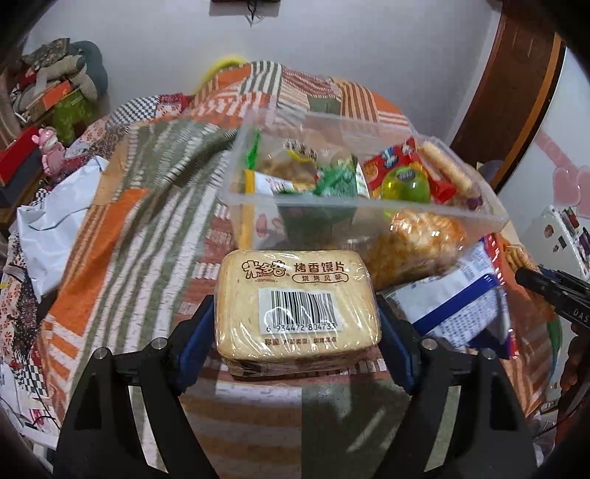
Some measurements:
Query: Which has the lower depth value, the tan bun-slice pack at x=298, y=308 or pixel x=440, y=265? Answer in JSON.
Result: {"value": "tan bun-slice pack at x=298, y=308"}
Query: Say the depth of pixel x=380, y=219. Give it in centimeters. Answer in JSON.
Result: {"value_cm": 13.9}
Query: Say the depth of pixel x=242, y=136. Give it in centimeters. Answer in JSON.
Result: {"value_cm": 17.2}
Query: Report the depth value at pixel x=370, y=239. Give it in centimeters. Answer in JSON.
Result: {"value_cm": 15.7}
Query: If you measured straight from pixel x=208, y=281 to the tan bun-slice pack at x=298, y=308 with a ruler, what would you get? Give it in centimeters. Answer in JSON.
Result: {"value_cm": 9.4}
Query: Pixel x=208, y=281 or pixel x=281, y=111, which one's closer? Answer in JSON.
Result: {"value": "pixel x=208, y=281"}
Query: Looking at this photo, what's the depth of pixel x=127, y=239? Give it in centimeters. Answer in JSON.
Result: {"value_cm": 17.8}
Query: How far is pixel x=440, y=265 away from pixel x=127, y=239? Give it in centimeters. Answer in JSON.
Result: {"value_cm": 26.1}
